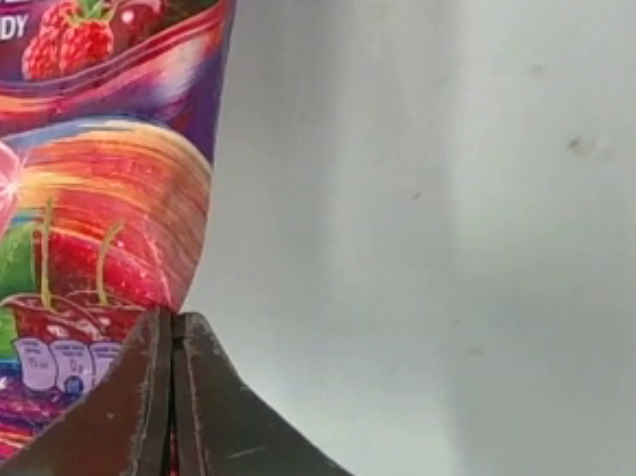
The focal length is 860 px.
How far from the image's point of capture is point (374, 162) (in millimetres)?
236

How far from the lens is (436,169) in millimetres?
227

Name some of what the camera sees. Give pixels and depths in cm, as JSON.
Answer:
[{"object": "purple bag", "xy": [18, 105], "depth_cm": 16.4}]

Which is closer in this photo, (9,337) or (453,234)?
(9,337)

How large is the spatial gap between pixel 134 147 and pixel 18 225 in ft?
0.093

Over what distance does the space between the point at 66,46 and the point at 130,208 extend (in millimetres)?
37

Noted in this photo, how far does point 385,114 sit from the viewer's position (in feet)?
0.771

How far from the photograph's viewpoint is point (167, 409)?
9.9 cm

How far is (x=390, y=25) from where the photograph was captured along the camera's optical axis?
235 mm

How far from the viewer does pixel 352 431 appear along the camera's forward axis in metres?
0.236

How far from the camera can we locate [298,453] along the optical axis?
0.289 ft

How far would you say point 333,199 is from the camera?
0.242 m

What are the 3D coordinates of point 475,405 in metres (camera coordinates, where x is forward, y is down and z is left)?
(0.219, 0.041, -0.038)

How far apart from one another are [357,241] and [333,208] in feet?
0.039

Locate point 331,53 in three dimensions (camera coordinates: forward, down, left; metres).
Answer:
(0.244, -0.053, -0.003)

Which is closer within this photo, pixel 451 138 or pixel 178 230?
pixel 178 230

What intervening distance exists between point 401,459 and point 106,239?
11.3 cm

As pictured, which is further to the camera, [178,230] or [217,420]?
[178,230]
